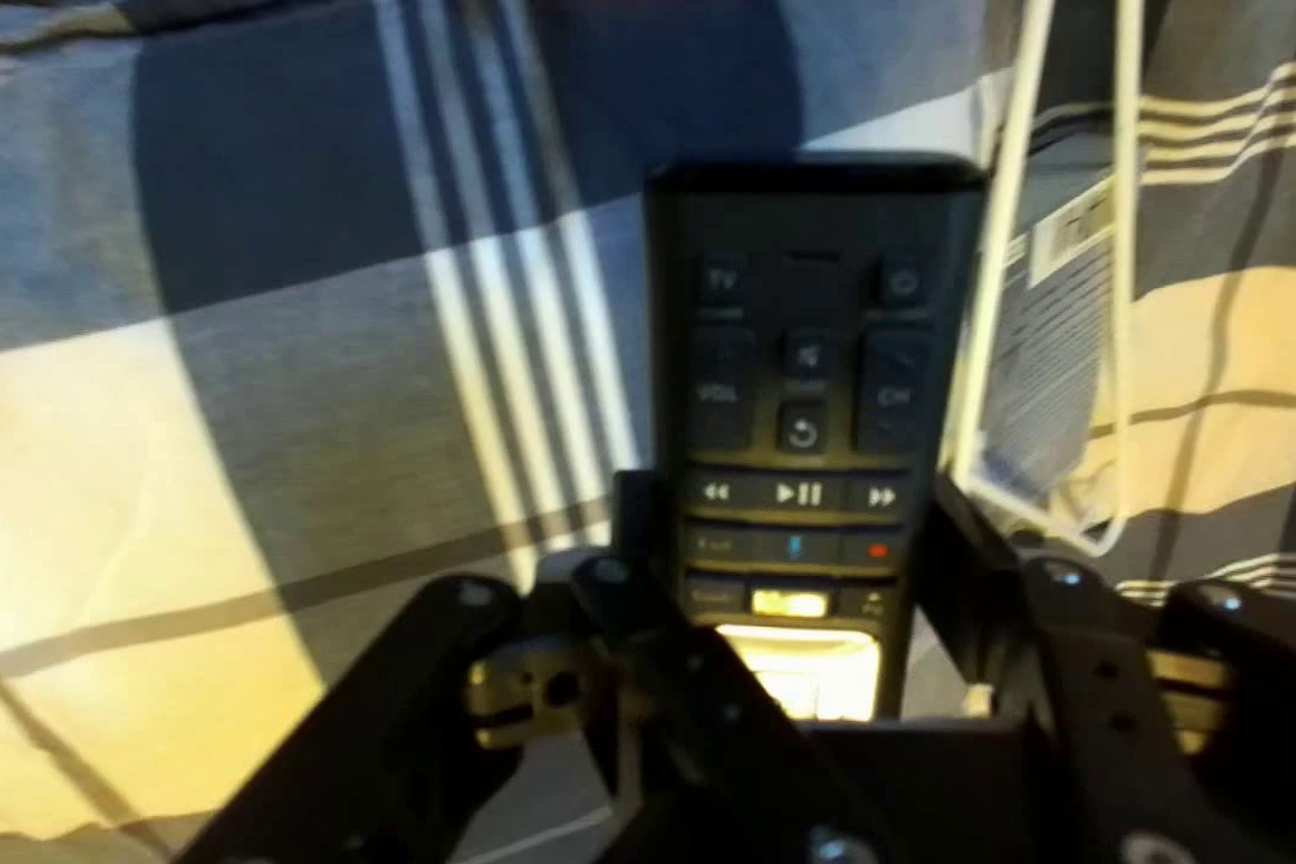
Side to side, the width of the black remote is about 4.6 centimetres.
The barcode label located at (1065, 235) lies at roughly 35.4 centimetres from the camera.
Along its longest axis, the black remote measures 8.0 centimetres.
